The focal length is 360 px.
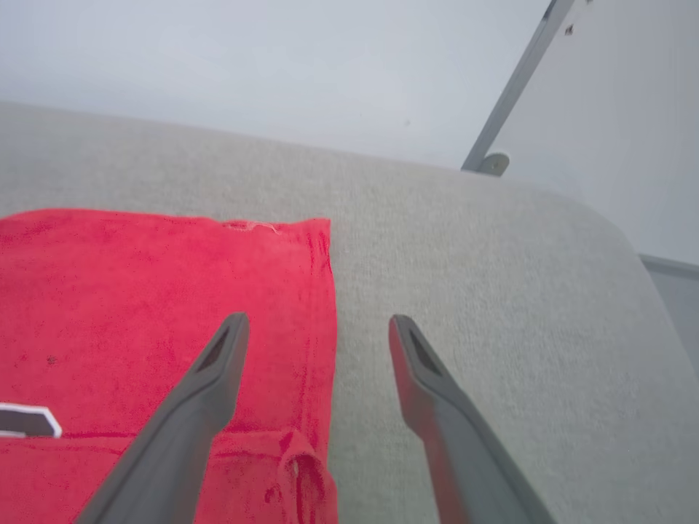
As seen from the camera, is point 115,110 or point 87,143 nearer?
point 87,143

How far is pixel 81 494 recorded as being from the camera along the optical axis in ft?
0.51

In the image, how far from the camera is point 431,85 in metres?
0.47

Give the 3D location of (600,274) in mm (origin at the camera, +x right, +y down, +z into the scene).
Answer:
(223, 11, 342)

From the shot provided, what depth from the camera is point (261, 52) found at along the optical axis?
0.43 metres

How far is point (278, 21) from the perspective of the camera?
0.40 m

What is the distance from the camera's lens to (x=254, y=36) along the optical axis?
0.41m

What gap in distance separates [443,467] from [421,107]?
1.622 ft

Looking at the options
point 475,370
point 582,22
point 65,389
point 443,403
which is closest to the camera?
point 443,403

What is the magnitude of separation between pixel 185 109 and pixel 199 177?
249mm

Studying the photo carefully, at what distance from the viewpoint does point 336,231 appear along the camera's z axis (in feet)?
0.95

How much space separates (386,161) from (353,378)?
0.755ft

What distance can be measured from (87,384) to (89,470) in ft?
0.14

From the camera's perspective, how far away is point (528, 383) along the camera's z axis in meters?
0.25

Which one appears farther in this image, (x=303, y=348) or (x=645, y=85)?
(x=645, y=85)

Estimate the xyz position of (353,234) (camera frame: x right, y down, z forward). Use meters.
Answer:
(0.003, -0.022, 0.291)

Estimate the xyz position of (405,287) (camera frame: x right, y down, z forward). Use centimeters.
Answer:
(4.0, 1.9, 27.2)

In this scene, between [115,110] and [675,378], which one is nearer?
[675,378]

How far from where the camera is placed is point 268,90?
0.46 meters

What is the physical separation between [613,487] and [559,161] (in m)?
0.52

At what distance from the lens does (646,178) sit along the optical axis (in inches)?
24.93

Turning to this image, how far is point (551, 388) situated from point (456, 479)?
229 mm

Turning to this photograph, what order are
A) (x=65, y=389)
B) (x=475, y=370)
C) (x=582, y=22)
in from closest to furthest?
(x=65, y=389), (x=475, y=370), (x=582, y=22)
